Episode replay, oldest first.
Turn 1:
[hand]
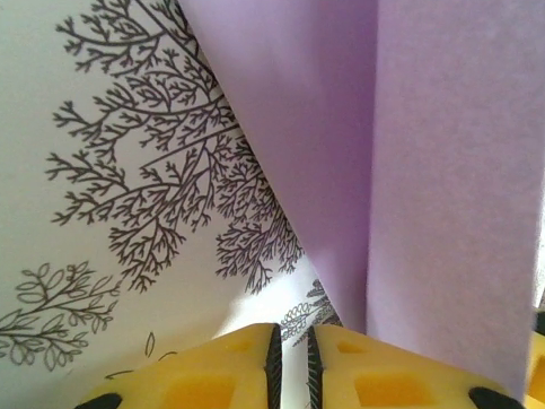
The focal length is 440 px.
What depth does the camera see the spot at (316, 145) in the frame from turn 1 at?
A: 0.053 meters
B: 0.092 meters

B

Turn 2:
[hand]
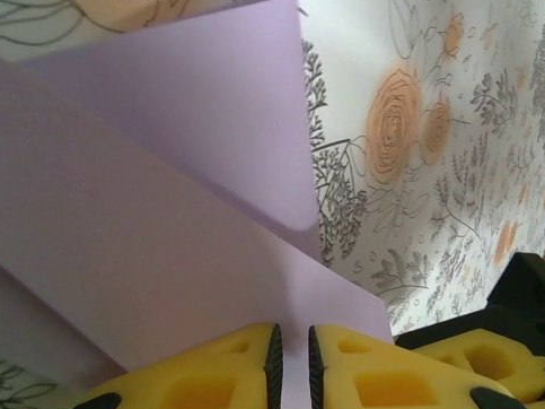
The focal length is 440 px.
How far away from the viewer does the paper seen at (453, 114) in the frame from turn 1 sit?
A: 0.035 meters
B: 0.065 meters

B

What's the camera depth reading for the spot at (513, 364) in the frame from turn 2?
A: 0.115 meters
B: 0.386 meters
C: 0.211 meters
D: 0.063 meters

A

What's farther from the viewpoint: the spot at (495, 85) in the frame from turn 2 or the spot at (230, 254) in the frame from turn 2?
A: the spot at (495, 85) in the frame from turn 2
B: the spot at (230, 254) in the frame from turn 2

A

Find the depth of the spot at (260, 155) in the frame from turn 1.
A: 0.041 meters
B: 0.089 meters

B

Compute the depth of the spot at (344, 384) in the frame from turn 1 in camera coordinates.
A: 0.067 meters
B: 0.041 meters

A

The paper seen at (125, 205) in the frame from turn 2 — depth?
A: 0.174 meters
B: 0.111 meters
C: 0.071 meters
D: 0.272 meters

C

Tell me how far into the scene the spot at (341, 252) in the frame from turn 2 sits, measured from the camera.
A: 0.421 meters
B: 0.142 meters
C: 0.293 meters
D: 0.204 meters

B

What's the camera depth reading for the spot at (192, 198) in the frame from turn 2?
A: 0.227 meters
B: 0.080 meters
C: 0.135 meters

B

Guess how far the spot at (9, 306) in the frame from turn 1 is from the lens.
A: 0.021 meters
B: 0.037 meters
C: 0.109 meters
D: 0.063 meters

D

